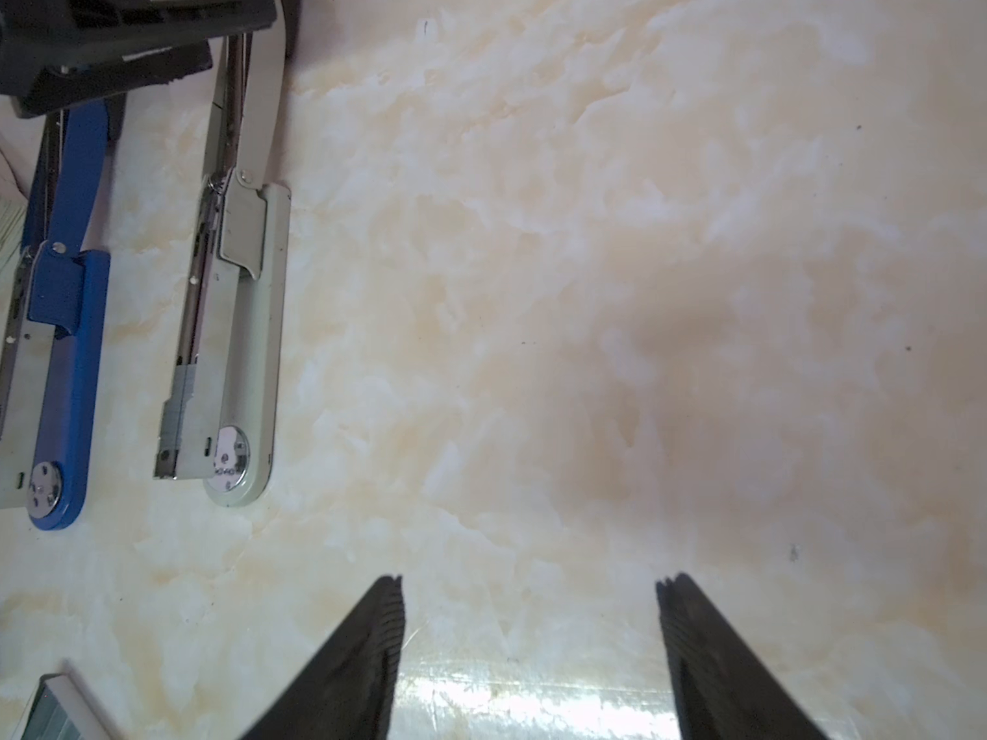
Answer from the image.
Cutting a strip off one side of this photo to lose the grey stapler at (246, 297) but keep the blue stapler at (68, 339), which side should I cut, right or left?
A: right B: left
A
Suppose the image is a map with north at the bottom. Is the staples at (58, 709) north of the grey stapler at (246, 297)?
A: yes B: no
A
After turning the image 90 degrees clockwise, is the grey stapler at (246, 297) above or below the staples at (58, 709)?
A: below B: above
A
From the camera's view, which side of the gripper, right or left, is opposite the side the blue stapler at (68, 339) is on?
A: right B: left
A
